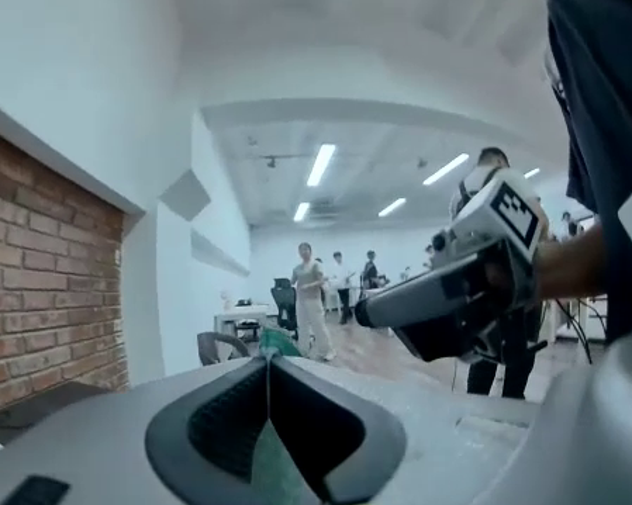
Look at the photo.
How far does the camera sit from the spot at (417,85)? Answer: The camera is 139.0 centimetres from the spot at (417,85).
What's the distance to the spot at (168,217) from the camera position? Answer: It's roughly 89.9 centimetres from the lens.
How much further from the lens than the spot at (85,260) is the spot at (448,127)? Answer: Estimated 107.4 centimetres.
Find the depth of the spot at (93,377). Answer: The depth is 44.2 centimetres.
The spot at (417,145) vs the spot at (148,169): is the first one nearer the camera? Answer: No.
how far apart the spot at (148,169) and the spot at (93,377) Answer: roughly 94.4 centimetres
